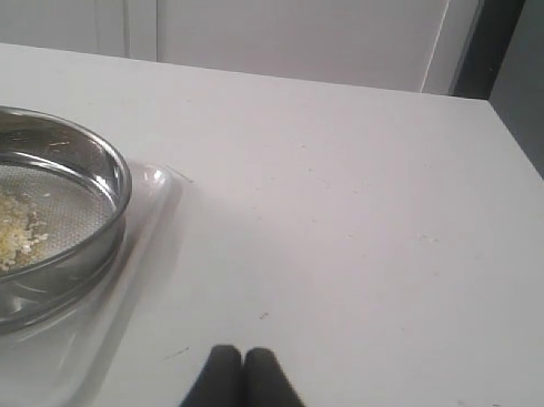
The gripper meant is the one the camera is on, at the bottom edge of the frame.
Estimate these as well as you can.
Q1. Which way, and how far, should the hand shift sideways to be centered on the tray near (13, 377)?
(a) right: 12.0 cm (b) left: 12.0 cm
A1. b

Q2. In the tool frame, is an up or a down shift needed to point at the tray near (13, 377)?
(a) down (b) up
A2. a

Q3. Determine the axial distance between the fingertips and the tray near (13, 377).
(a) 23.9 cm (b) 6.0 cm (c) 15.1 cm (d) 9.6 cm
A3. c

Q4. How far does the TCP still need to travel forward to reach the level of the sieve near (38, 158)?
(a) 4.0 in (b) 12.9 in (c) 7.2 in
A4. b

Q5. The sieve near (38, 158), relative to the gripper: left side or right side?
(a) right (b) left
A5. b

